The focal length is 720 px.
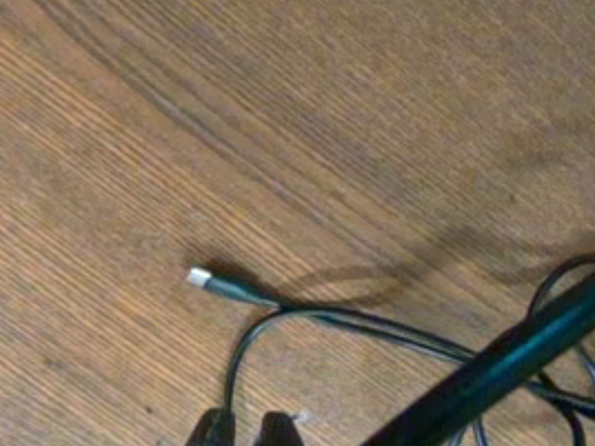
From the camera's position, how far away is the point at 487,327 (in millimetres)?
288

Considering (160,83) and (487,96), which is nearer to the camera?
(160,83)

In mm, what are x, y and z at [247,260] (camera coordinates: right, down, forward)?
(-19, 14, 268)

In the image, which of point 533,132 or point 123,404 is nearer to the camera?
point 123,404

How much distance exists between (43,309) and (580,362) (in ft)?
0.69

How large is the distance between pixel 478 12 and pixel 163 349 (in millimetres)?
177

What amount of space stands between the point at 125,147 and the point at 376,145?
94 mm

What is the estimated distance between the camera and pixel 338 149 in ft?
0.90

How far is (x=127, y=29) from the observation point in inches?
10.10

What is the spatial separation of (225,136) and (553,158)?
132 mm

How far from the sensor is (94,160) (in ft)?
0.84

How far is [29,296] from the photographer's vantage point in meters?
0.25

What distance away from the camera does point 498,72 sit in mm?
286

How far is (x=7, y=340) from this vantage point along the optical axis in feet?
0.83

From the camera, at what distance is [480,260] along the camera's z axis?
28.7 centimetres

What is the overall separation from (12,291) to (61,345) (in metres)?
0.03

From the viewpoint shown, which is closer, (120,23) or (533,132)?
(120,23)

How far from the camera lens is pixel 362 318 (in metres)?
0.28

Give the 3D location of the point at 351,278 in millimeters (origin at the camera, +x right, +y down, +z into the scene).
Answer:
(20, 21, 276)

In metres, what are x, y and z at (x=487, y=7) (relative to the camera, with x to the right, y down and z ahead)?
(0.074, -0.085, 0.284)
